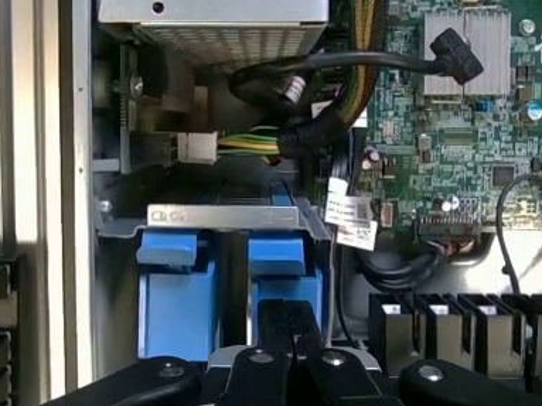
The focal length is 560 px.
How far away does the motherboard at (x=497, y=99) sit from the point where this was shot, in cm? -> Roughly 29.9 centimeters.
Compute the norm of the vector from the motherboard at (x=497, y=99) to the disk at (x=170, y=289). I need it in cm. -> I'd say 21.6 centimeters.
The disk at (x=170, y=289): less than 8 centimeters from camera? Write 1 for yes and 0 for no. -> 0
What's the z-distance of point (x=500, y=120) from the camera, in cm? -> I'd say 30.1 centimeters.
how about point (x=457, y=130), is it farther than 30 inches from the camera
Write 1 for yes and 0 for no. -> 0
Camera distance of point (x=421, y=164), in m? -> 0.303 meters.
